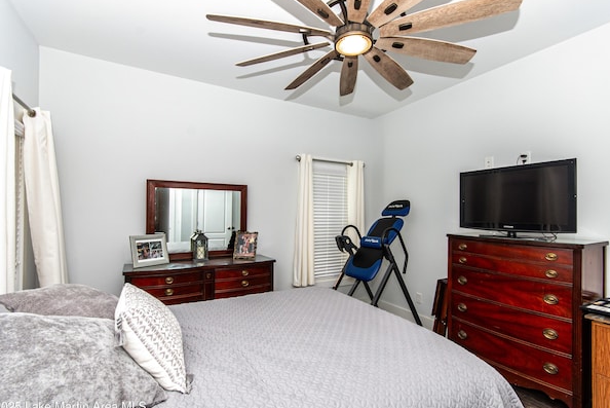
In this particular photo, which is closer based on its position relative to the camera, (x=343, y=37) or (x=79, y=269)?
(x=343, y=37)

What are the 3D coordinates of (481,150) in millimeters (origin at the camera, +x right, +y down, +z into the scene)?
(1784, -539, 3046)

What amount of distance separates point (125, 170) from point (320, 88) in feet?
7.03

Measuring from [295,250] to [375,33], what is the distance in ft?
7.97

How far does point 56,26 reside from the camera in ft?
7.68

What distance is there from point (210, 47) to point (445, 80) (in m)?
2.32

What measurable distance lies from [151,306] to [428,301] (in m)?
3.12

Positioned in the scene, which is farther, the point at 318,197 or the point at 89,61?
the point at 318,197

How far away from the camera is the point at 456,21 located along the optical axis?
59.7 inches

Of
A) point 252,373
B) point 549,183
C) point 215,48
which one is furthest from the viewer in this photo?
point 215,48

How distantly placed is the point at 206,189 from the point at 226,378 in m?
2.40

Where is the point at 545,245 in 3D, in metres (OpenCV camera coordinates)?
(1.61, 0.28, 2.00)

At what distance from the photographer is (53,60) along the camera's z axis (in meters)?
2.68

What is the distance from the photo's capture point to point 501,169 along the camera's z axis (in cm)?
249

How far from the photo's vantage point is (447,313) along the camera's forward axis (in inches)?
108

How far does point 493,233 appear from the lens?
9.33ft

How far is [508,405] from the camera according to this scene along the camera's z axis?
47.3 inches

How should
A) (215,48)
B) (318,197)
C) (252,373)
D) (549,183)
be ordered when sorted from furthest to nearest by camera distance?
1. (318,197)
2. (215,48)
3. (549,183)
4. (252,373)

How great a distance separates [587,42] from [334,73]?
2.00 m

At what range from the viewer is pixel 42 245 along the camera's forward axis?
7.46 ft

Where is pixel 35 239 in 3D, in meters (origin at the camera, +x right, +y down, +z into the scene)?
(-1.95, 0.26, 2.26)

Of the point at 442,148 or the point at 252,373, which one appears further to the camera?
the point at 442,148

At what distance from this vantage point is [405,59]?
2.71 metres
